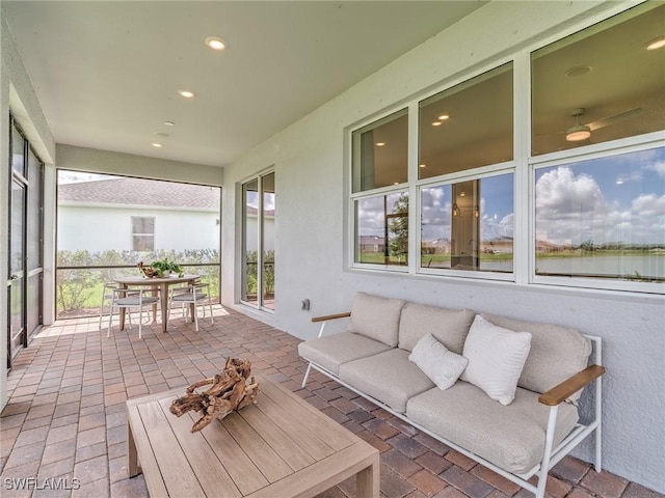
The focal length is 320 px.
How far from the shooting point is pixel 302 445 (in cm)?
137

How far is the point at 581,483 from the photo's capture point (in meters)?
1.66

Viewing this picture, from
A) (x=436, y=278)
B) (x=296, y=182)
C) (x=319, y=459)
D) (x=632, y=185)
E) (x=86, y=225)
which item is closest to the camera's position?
(x=319, y=459)

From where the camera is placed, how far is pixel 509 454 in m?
1.34

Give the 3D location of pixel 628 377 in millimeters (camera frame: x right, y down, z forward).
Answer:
(1570, 682, 1706)

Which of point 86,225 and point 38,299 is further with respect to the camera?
point 86,225

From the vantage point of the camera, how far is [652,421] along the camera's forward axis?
1.63 meters

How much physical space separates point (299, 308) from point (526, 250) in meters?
2.92

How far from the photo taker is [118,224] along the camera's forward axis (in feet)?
22.5

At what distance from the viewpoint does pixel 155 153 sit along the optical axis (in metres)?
5.76

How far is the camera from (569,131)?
6.65 ft

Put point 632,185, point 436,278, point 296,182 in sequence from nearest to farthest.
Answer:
point 632,185, point 436,278, point 296,182

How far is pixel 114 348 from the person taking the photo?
395 centimetres

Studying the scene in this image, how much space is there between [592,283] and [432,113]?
1.83 metres

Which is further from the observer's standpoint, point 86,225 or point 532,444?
point 86,225

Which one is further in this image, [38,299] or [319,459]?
[38,299]

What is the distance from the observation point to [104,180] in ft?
19.8

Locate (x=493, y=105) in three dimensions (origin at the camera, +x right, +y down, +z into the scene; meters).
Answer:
(1.24, -1.12, 2.49)

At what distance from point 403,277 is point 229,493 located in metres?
2.18

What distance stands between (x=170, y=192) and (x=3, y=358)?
581 centimetres

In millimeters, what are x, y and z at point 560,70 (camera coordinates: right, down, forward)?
(1488, -1169, 2096)

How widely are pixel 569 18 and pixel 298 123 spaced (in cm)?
310

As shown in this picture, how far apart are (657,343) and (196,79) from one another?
4.02 m
